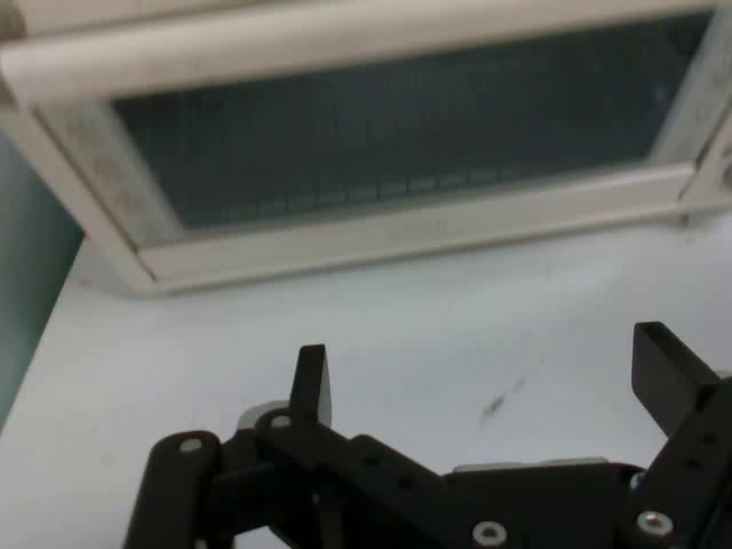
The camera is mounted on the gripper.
- Measure how far the spot at [561, 310] and the spot at [601, 150] are from each other. In cm, please.
- 11.2 cm
- How far from the camera would you say the white toaster oven at [400, 150] is (cm)?
- 41.6 cm
- In this picture, how far from the camera is the spot at [658, 82] (cm)?
- 39.0 cm
- Does the gap between the lens and the spot at [561, 310] exceed 100 cm? Write 1 for yes and 0 for no.
- 0
- depth of the spot at [601, 150]
In cm, please.
- 43.7 cm
